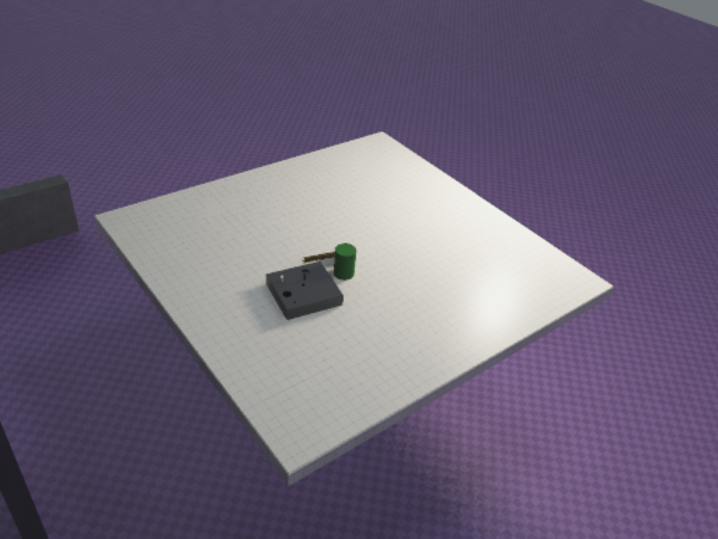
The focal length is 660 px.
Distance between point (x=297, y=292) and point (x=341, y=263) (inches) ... 4.0
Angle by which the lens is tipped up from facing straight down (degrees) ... 51
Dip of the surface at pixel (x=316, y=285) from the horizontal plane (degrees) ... 0
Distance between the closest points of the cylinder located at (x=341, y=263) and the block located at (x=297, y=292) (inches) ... 0.8
